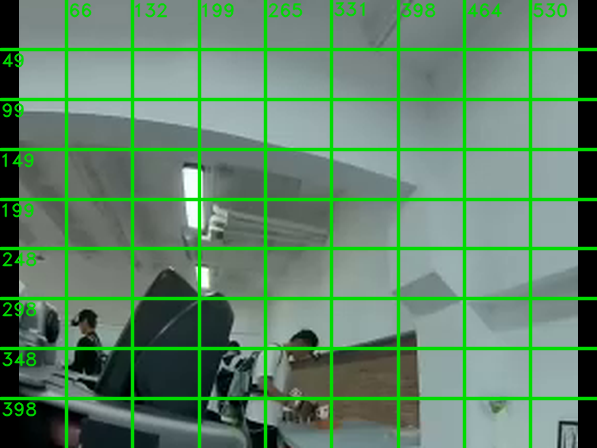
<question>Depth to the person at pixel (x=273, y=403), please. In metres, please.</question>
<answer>1.84 m</answer>
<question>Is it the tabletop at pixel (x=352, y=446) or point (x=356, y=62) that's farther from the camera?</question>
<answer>point (x=356, y=62)</answer>
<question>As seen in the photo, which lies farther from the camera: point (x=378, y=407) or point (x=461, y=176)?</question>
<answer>point (x=378, y=407)</answer>
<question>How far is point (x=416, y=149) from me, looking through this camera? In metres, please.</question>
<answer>1.71 m</answer>
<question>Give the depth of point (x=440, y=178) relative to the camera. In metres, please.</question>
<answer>1.56 m</answer>
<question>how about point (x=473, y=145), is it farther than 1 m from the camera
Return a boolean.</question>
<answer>true</answer>
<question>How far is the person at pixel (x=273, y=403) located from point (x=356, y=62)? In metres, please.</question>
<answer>2.18 m</answer>
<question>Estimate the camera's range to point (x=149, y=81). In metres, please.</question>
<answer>1.47 m</answer>
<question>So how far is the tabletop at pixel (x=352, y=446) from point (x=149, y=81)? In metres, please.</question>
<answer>2.05 m</answer>
